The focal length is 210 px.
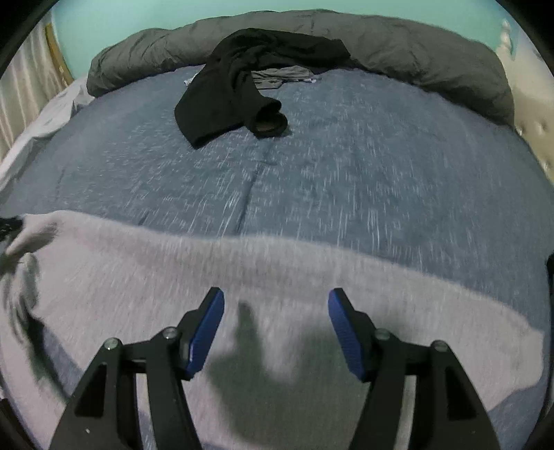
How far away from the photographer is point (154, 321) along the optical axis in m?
0.13

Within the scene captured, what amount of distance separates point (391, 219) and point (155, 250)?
0.718ft

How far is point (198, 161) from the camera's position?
0.24 m

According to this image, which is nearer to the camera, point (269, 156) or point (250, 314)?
point (250, 314)

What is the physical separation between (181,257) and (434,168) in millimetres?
329

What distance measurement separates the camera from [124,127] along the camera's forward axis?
33.5 cm

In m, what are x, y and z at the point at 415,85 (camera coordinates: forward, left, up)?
(0.416, -0.421, 0.462)

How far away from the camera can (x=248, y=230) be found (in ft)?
0.62

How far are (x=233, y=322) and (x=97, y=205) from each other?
25.9 cm

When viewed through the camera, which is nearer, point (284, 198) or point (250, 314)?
point (250, 314)

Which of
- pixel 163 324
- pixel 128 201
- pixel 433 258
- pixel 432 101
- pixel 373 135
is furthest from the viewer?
pixel 432 101

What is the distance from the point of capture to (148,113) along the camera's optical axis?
352mm

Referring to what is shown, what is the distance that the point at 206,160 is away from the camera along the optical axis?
0.804 feet

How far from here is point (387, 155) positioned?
24.2 centimetres

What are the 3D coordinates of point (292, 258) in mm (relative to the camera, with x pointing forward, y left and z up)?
(151, -11, -14)

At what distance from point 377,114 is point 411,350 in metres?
0.38

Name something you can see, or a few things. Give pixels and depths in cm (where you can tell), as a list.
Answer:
- rolled dark grey duvet [415, 45]
- black garment [235, 87]: 30.5 cm
- sweater [173, 277]: 15.1 cm

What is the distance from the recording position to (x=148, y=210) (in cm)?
20.8
